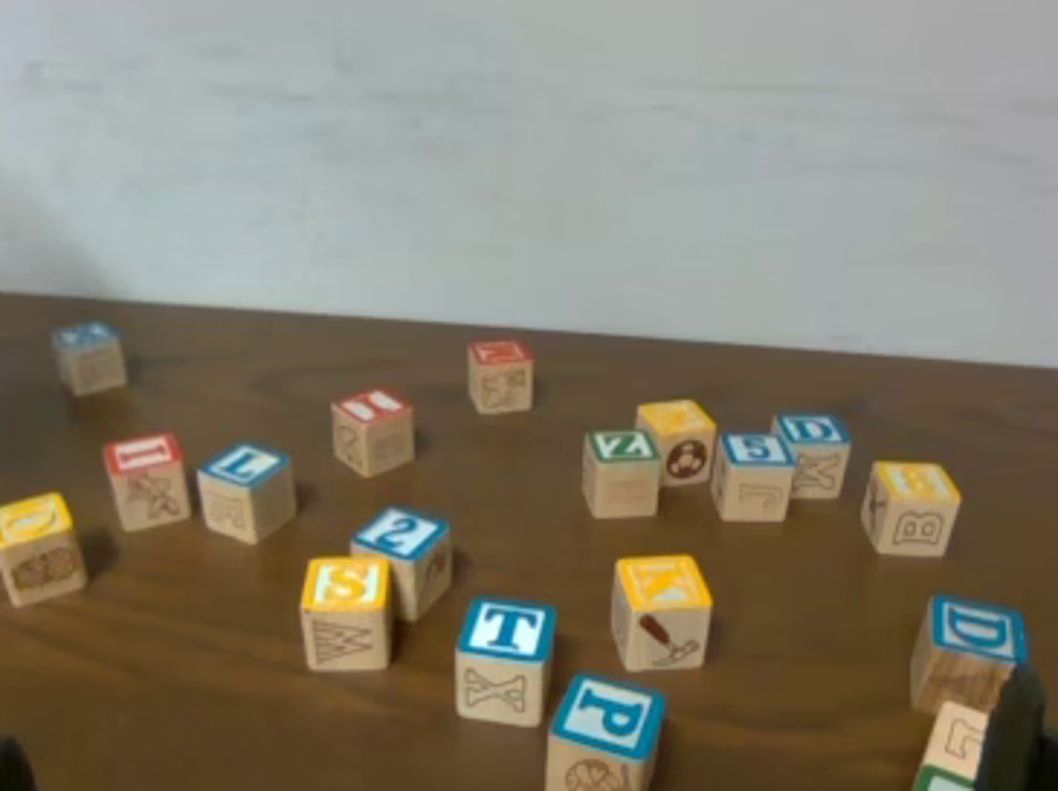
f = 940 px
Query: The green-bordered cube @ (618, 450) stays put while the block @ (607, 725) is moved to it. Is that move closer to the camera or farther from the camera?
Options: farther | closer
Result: farther
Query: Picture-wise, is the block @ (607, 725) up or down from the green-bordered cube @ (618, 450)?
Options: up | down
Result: down
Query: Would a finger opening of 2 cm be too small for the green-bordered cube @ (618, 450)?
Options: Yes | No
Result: Yes
